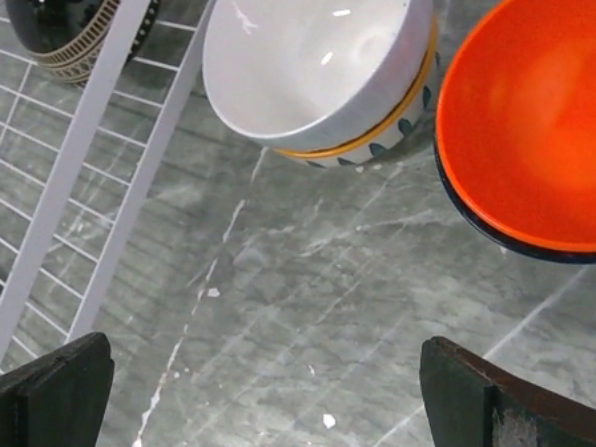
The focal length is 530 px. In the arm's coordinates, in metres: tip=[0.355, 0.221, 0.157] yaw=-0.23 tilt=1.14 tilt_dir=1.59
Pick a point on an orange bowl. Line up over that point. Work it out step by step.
Orange bowl: at (570, 128)
Where the gripper would land: (414, 360)
Offset right in the picture ≈ 0.082 m
Offset up in the picture ≈ 0.095 m
Picture right, in the arm's axes = (cos(yaw), sin(yaw)) = (cos(-0.23), sin(-0.23)) = (0.974, -0.228)
Picture up, in the arm's axes = (-sin(yaw), cos(yaw)) = (0.228, 0.974)
Move = offset right × picture right + offset up × picture up = 0.082 × (0.974, -0.228) + 0.095 × (0.228, 0.974) = (0.102, 0.074) m
Target = tip + move = (0.355, 0.221) + (0.102, 0.074) = (0.457, 0.295) m
Distance to move = √(0.102² + 0.074²) = 0.126 m
Lined up already (within 0.02 m)? 0.126 ≥ 0.02, so no
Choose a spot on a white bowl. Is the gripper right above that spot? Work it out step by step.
White bowl: at (315, 48)
Where the gripper would land: (414, 360)
Offset right in the picture ≈ -0.036 m
Offset up in the picture ≈ 0.170 m
Picture right, in the arm's axes = (cos(yaw), sin(yaw)) = (cos(-0.23), sin(-0.23)) = (0.974, -0.228)
Picture up, in the arm's axes = (-sin(yaw), cos(yaw)) = (0.228, 0.974)
Move = offset right × picture right + offset up × picture up = -0.036 × (0.974, -0.228) + 0.170 × (0.228, 0.974) = (0.004, 0.174) m
Target = tip + move = (0.355, 0.221) + (0.004, 0.174) = (0.359, 0.395) m
Distance to move = √(0.004² + 0.174²) = 0.174 m
Lined up (within 0.02 m)? 0.174 ≥ 0.02, so no
